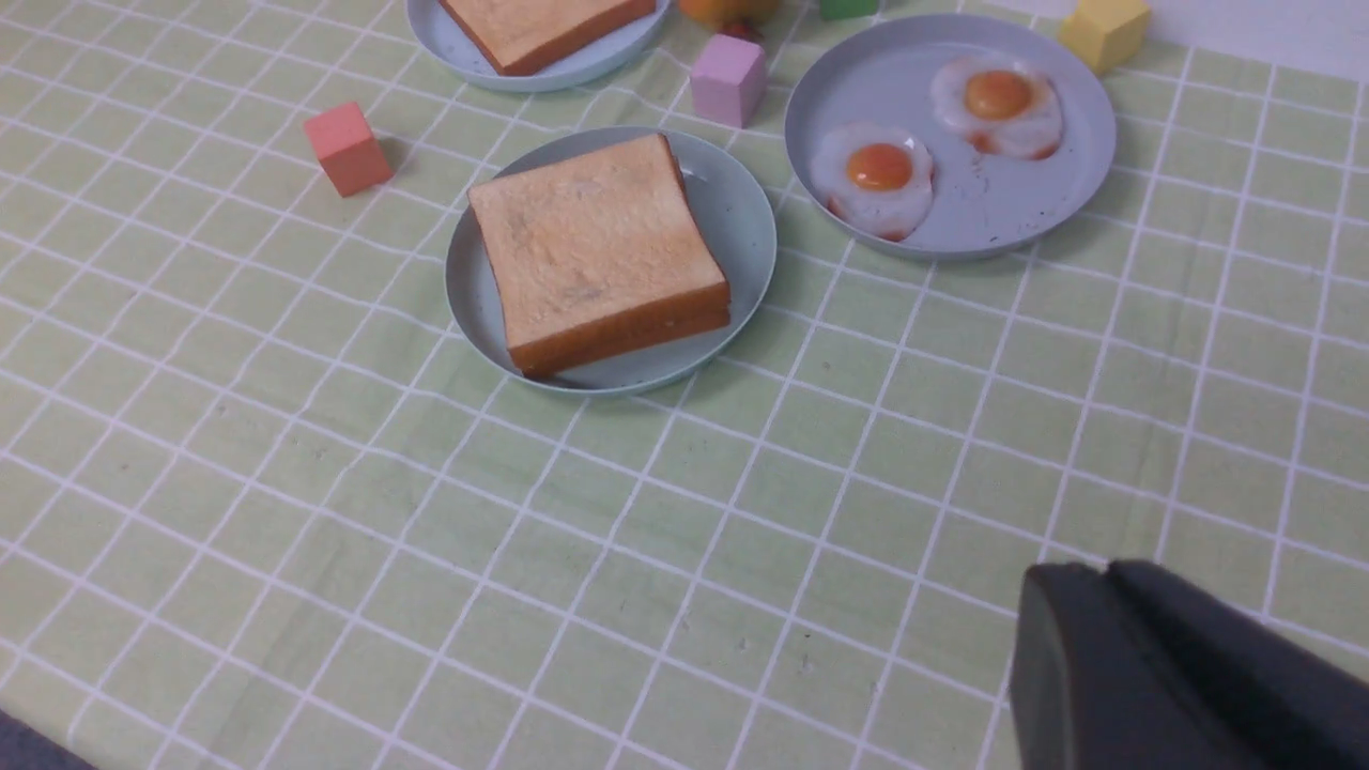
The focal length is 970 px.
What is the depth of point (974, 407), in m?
0.489
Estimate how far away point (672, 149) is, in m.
0.588
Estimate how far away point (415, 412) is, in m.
0.531
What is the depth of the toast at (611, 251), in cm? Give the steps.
Actual span: about 11.1 cm
Opposite edges: (496, 284), (698, 227)
Span in pixels = sqrt((698 - 496)^2 + (284 - 227)^2) = 210 px
Depth = focal length * actual span / span in pixels = 970 * 11.1 / 210 = 51.3 cm
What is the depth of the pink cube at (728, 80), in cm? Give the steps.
Actual span: about 4.7 cm
Opposite edges: (692, 69), (763, 91)
Span in pixels = sqrt((763 - 692)^2 + (91 - 69)^2) = 74 px
Depth = focal length * actual span / span in pixels = 970 * 4.7 / 74 = 61.6 cm
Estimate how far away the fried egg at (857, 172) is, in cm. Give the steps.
Actual span: about 7.4 cm
Opposite edges: (814, 158), (933, 197)
Span in pixels = sqrt((933 - 814)^2 + (197 - 158)^2) = 125 px
Depth = focal length * actual span / span in pixels = 970 * 7.4 / 125 = 57.4 cm
